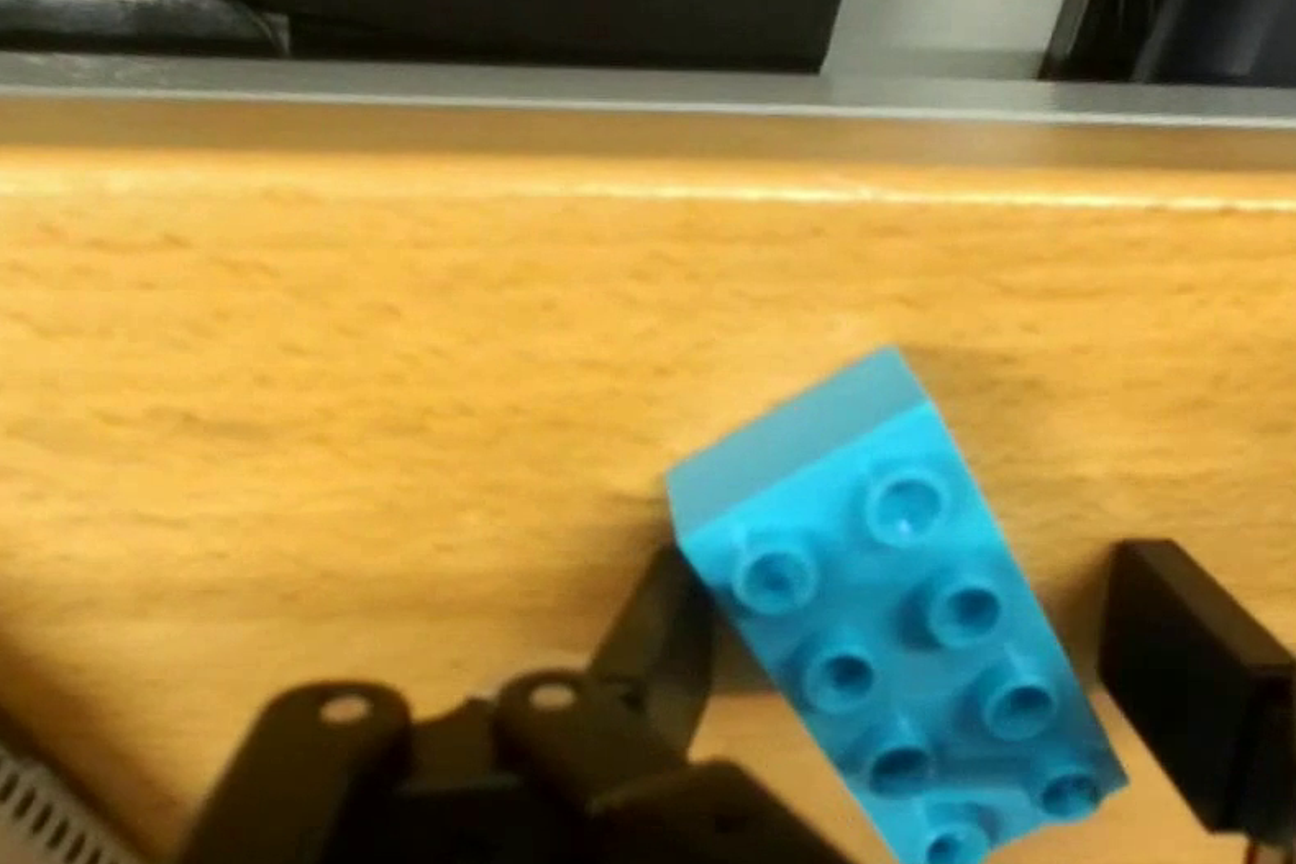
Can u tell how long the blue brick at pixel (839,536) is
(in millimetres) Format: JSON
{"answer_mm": 69}
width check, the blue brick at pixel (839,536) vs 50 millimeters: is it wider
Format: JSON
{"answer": false}
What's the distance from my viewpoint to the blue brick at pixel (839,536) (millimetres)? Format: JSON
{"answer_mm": 146}
